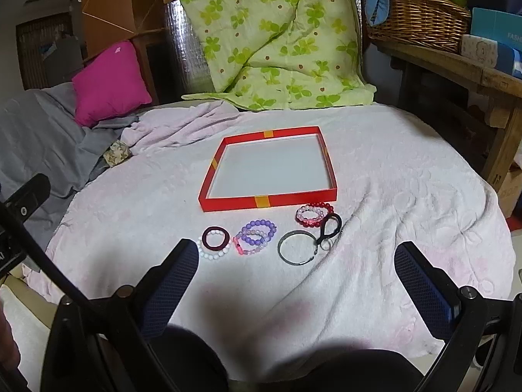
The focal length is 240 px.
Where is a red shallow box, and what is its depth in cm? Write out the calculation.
Position in the image: (285, 160)
Edge pixels: (206, 174), (330, 163)
Apparent size = sqrt((330 - 206)^2 + (174 - 163)^2) = 124 px
True size ≈ 27.9 cm
Depth = focal length * true size / apparent size = 240 * 27.9 / 124 = 54.0 cm
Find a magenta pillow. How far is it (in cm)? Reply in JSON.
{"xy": [110, 87], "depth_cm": 72.5}
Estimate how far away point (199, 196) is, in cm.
43.1
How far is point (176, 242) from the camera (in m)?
0.381
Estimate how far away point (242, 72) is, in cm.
102.5
